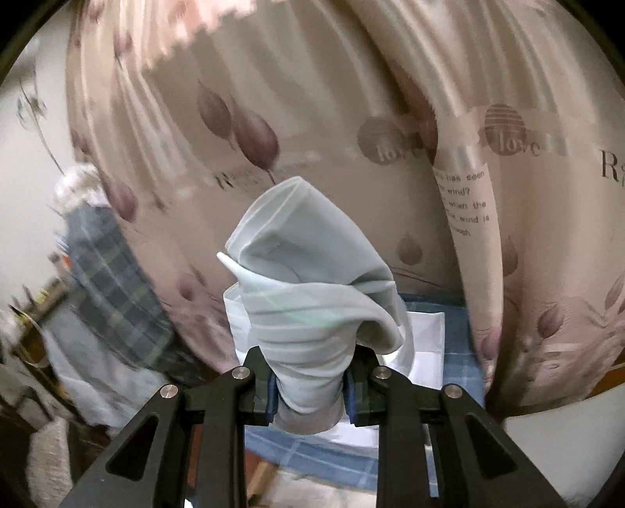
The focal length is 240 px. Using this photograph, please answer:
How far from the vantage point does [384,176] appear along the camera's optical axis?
36.5cm

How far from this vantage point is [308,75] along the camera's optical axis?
0.952 feet

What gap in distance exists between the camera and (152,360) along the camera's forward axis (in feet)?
2.588

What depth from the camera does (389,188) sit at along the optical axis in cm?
37.8

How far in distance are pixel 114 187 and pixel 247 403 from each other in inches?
32.69

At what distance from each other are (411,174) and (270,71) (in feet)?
0.961

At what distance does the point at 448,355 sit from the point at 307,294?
16.91 inches

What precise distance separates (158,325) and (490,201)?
1.126m

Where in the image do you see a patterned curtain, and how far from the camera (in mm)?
(352,137), 337 mm

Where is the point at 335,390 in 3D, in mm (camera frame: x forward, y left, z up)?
(81, -9, -47)

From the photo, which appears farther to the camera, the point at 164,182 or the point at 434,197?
the point at 164,182

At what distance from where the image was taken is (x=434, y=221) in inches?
15.26

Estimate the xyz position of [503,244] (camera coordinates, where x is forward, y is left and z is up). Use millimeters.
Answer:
(314, -326, 36)

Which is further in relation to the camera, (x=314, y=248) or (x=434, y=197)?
(x=434, y=197)

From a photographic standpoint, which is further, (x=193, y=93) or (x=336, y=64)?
(x=193, y=93)

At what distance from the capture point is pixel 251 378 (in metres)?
0.076

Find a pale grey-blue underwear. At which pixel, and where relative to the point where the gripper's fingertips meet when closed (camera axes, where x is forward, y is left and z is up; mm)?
[309,297], offset (-64, 2, 28)

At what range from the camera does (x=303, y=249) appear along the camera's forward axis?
6.9 centimetres

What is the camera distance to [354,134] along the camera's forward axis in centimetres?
33.2
